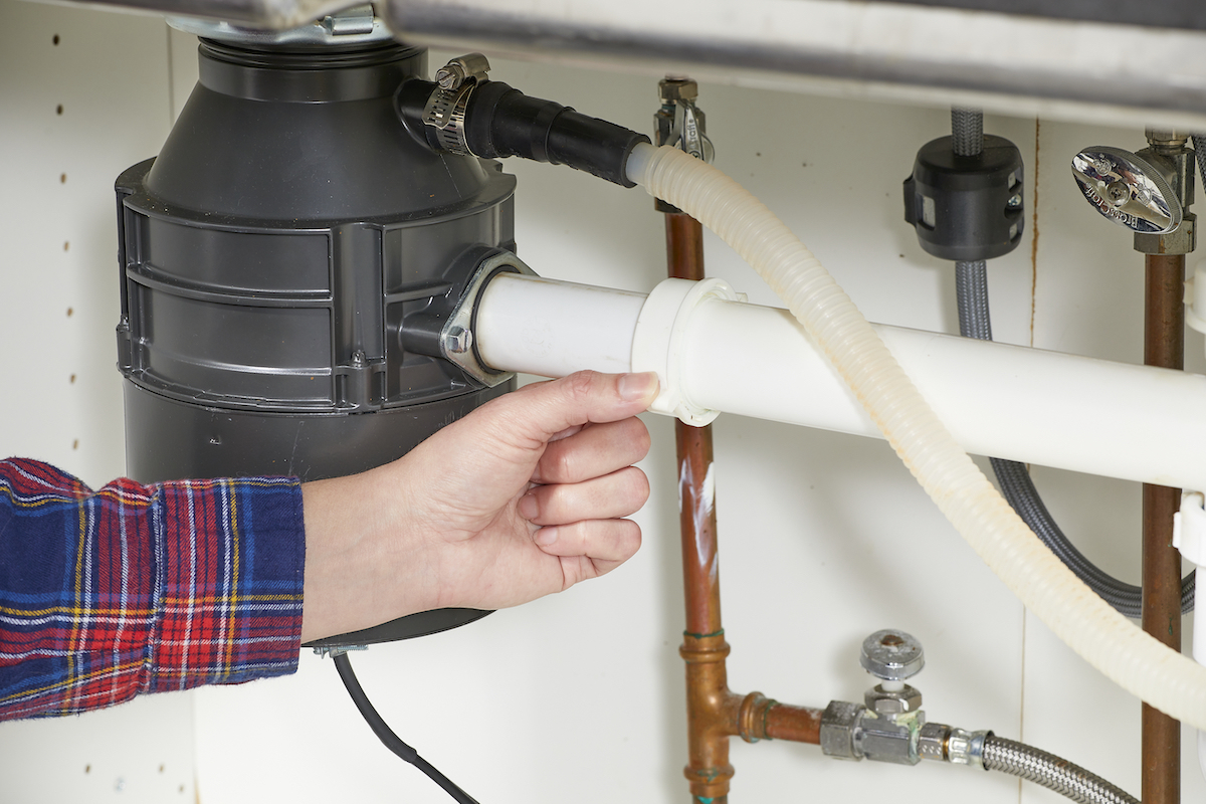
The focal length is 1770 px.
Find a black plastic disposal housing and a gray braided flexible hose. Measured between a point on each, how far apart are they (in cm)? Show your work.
Black plastic disposal housing: pixel (294, 271), depth ≈ 71.5 cm
Gray braided flexible hose: pixel (1015, 470), depth ≈ 84.5 cm
Gap across the image ≈ 33.2 cm
Depth gap = 84.5 - 71.5 = 13.0 cm
Total distance = √(gap across the image² + depth gap²) = √(33.2² + 13.0²) = 35.7 cm
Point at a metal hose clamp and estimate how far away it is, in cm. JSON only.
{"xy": [454, 101], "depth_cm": 72.2}
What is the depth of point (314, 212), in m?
0.717
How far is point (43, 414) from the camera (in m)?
1.039
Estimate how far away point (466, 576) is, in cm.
79.1
